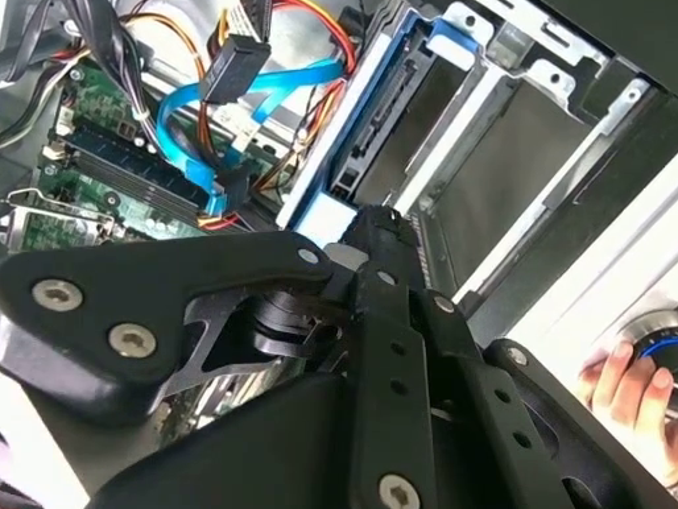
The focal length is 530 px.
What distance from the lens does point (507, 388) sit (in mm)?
96

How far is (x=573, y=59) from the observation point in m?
0.167

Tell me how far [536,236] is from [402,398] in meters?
0.137

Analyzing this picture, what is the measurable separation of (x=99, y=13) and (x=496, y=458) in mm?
222

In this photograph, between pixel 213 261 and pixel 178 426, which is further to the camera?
pixel 178 426

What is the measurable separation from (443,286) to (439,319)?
0.556ft

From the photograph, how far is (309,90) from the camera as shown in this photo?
0.338 metres

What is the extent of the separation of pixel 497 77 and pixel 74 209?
305mm

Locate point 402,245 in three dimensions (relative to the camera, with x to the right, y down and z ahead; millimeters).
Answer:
(18, -2, 149)

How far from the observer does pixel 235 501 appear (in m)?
0.059

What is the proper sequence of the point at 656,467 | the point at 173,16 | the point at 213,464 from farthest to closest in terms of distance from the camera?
the point at 656,467
the point at 173,16
the point at 213,464

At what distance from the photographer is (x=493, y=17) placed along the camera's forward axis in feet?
0.573

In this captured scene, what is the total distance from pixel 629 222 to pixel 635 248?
0.024 m

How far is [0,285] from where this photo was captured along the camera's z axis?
68 millimetres

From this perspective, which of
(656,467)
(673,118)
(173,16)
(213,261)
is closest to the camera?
(213,261)

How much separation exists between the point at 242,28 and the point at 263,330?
14.2 centimetres

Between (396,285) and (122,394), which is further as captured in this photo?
(396,285)

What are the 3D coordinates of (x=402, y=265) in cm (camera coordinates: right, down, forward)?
(1.7, 0.3, 14.0)

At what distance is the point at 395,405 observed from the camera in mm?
77

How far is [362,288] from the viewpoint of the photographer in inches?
4.61

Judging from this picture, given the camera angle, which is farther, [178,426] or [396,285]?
[178,426]

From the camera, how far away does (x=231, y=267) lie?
9.8 centimetres

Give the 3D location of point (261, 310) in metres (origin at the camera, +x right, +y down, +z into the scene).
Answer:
(-0.016, 0.012, 0.109)
